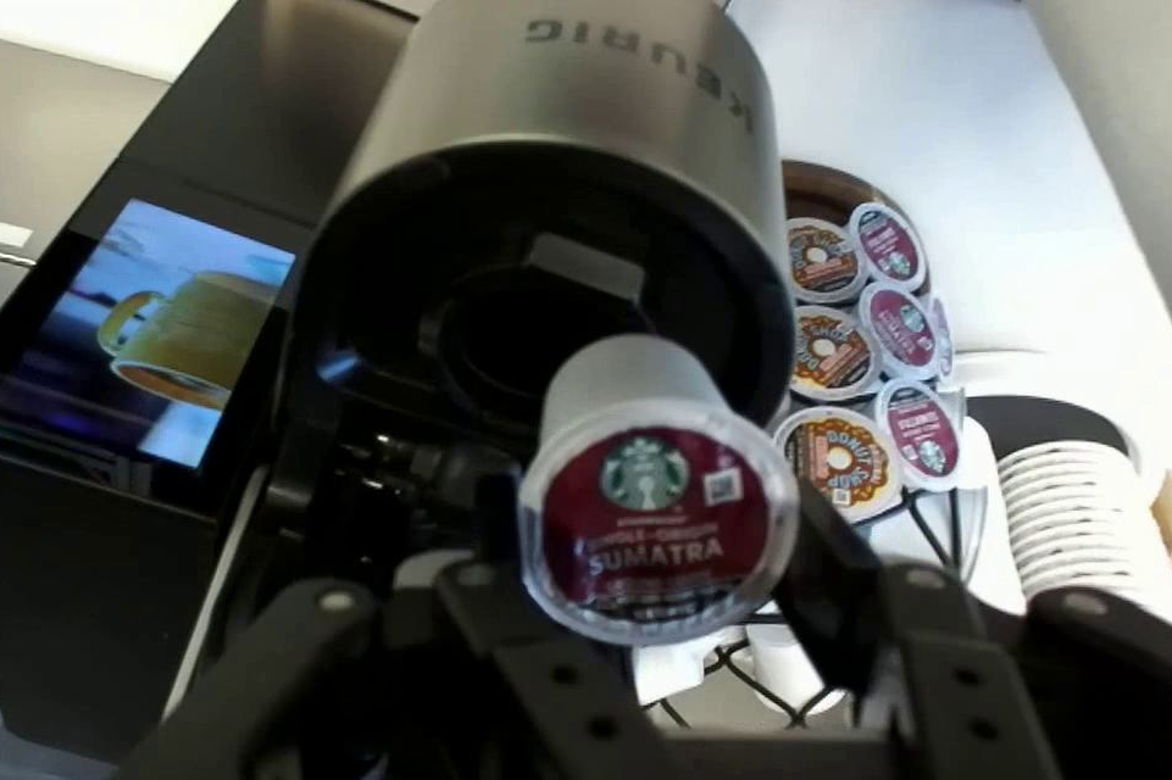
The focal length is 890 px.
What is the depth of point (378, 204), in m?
0.193
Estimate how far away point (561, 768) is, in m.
0.082
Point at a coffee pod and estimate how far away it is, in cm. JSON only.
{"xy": [660, 518], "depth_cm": 14.6}
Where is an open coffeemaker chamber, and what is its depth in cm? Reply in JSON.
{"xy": [521, 330], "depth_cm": 22.2}
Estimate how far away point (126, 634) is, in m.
0.298
